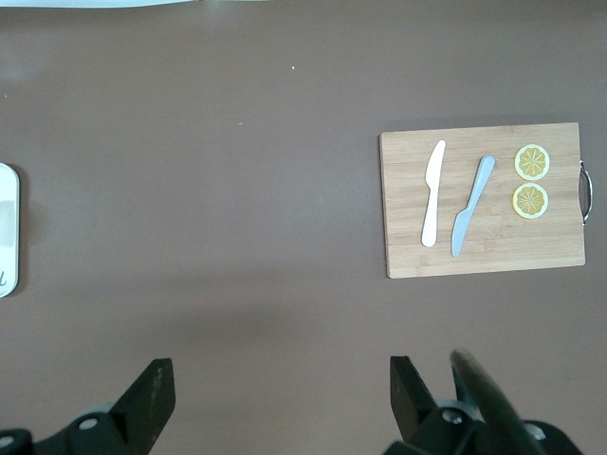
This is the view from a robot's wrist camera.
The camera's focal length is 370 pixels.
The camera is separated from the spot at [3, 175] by 58.7 cm.
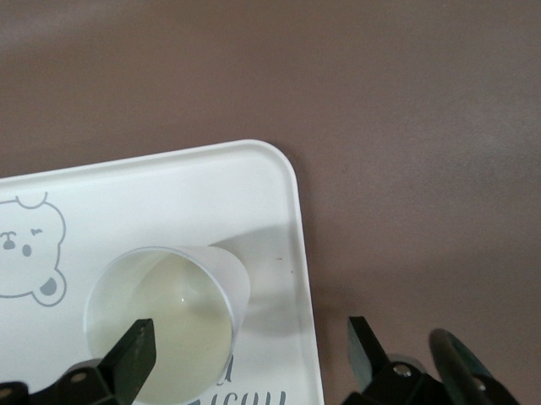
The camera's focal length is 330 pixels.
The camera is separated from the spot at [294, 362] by 22.2 cm.
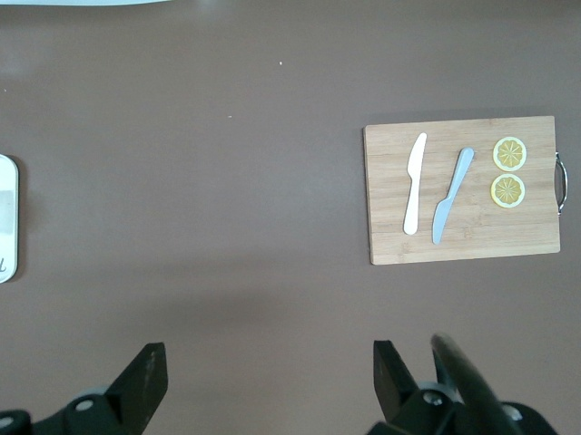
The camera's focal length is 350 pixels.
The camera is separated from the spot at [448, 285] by 60.9 cm.
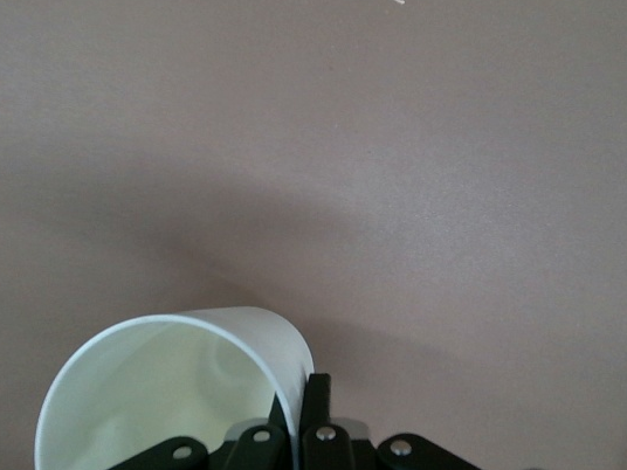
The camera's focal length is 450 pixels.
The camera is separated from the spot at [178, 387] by 19.8 cm.
